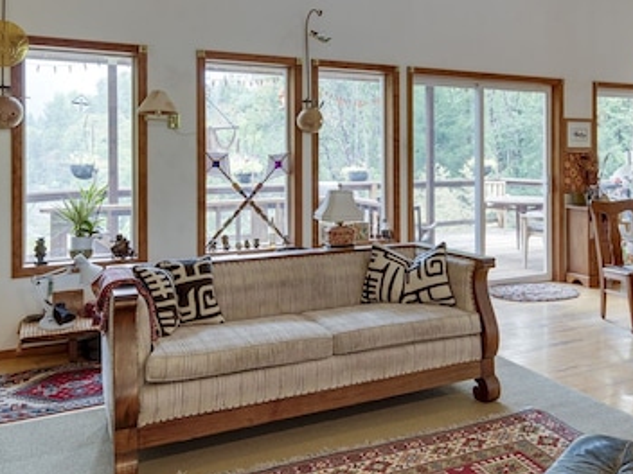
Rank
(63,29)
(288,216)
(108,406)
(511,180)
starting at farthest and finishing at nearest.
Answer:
(511,180) > (288,216) > (63,29) > (108,406)

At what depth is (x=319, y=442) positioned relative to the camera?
3.11m

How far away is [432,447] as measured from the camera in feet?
9.75

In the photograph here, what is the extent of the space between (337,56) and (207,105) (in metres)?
1.19

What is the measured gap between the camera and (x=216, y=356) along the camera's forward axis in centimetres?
295

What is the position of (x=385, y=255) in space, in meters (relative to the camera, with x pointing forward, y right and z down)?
(3.88, 0.43, 0.11)

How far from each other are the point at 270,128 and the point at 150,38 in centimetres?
118

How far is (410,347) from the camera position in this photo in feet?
11.0

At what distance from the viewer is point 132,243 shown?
16.5ft

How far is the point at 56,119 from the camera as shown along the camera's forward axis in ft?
15.8

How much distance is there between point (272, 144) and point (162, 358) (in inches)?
114

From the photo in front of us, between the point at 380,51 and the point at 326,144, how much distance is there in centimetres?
99

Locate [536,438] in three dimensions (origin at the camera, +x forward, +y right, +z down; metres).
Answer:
(3.00, 1.05, 0.96)

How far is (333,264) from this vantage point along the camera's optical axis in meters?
3.87

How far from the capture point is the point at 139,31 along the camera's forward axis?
4813mm

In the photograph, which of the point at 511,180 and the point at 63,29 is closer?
the point at 63,29

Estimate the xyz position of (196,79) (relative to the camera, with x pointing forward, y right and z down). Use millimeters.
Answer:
(5033, -916, -1231)

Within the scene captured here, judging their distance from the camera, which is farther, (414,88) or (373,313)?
(414,88)

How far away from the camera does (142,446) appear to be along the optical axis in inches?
113

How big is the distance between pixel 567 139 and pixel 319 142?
286 cm

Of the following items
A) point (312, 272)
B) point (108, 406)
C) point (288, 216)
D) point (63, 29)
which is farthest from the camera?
point (288, 216)

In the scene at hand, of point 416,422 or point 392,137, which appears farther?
point 392,137

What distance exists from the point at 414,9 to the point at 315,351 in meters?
3.82
